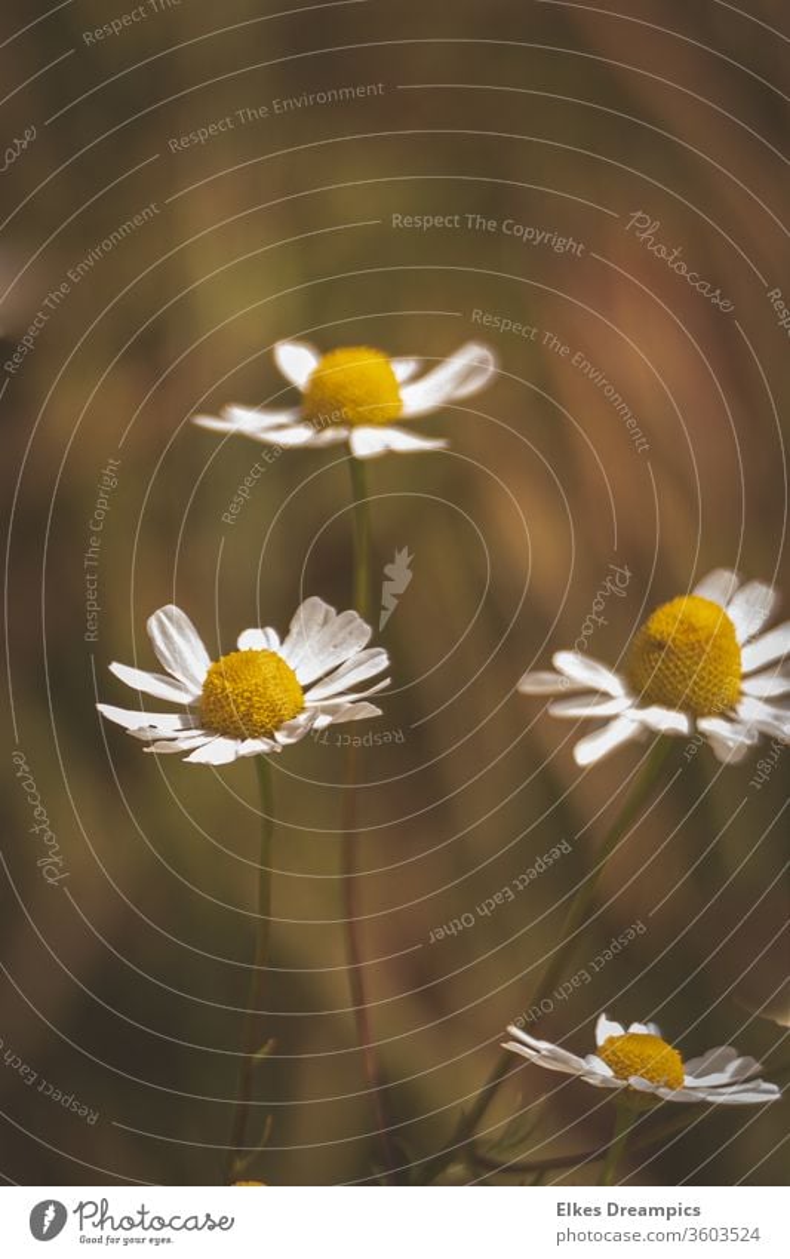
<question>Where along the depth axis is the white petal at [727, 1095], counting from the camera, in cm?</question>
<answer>14.1</answer>
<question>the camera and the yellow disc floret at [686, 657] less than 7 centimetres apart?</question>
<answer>Nope</answer>
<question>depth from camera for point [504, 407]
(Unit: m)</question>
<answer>0.154</answer>
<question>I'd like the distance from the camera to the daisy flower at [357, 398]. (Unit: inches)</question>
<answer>5.7</answer>
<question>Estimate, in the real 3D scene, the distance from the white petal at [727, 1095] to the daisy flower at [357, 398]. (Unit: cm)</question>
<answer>5.6</answer>
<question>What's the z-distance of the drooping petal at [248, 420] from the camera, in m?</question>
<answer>0.151</answer>
